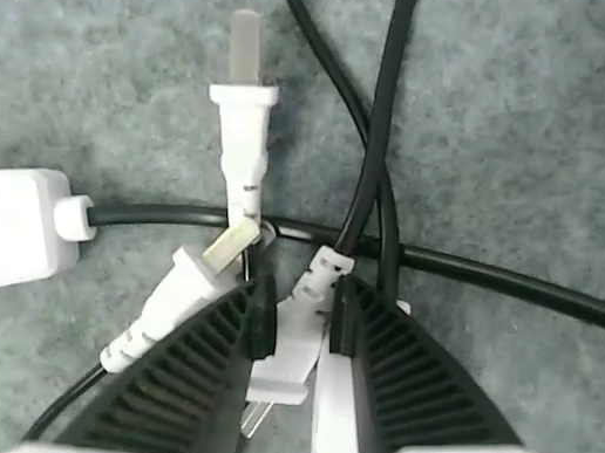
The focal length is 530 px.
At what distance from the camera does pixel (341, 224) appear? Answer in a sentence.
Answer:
The distance between the camera and pixel (341, 224) comes out to 13.9 centimeters.
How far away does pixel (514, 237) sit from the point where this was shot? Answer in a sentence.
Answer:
Pixel (514, 237) lies at roughly 13.1 centimeters from the camera.
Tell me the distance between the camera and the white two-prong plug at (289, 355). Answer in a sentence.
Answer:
From where the picture was taken, the white two-prong plug at (289, 355) is about 13.2 centimeters away.
